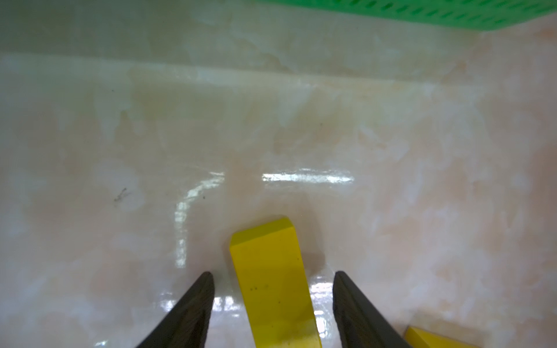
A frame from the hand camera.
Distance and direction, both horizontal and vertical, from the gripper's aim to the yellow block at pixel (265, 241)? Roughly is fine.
Correction is 0 inches left and 1 inch up.
